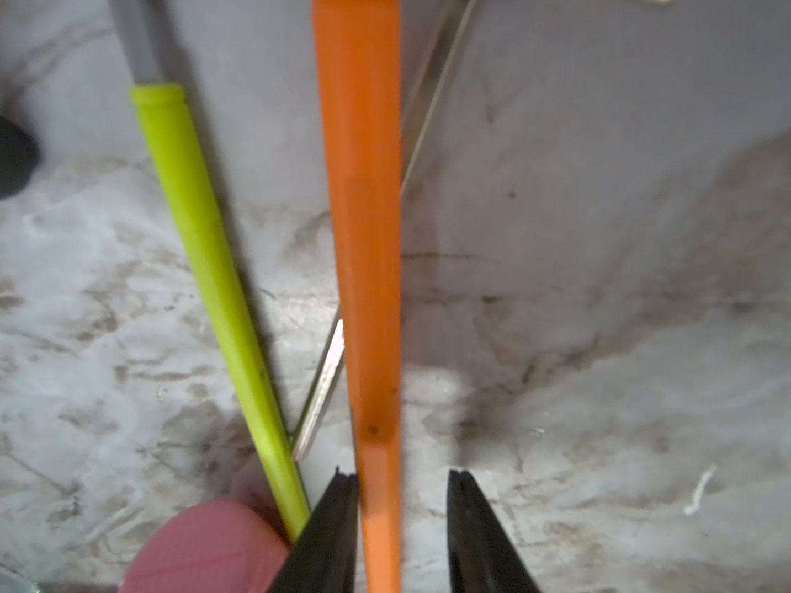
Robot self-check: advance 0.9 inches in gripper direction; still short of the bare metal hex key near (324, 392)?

no

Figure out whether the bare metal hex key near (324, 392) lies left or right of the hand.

left

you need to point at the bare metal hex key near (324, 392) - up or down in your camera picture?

up

